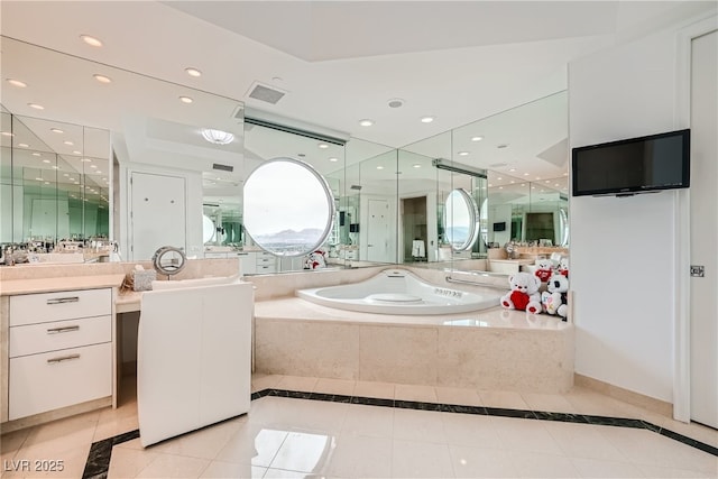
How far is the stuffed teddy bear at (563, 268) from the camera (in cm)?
257.2
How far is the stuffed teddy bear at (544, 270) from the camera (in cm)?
274.6
